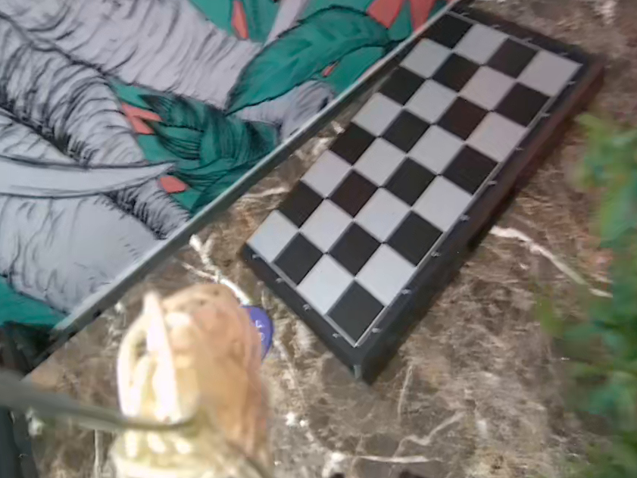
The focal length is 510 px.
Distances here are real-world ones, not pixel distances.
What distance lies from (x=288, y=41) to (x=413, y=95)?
0.439ft

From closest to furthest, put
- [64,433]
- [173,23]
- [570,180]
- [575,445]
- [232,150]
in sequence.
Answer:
[575,445]
[570,180]
[173,23]
[64,433]
[232,150]

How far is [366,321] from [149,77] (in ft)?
0.83

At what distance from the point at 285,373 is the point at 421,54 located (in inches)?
10.58

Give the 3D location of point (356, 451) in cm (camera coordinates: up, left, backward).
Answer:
(-13.1, -2.7, -34.2)

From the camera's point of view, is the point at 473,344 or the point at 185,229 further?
the point at 185,229

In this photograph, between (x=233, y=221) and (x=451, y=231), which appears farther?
(x=233, y=221)

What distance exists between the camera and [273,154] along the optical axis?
55.1 cm

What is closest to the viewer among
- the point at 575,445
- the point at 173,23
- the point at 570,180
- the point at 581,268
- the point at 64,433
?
the point at 575,445

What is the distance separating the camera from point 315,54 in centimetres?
49.1

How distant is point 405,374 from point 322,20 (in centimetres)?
30.7

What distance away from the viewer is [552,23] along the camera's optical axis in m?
0.42

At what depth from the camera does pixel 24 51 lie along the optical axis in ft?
1.20

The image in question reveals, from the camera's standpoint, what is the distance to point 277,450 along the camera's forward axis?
0.36 m

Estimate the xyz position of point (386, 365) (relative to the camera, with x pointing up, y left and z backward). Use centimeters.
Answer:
(-8.2, -5.0, -35.7)

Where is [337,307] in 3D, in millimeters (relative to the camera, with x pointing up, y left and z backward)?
(-44, -15, -358)

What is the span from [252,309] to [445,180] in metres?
0.18

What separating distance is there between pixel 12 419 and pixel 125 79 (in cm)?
28.7

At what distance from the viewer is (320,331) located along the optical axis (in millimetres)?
359

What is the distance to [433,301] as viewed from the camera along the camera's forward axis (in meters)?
0.36

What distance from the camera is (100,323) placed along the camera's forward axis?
474mm

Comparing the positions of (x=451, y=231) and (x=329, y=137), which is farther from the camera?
(x=329, y=137)

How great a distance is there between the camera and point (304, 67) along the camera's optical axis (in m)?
0.50
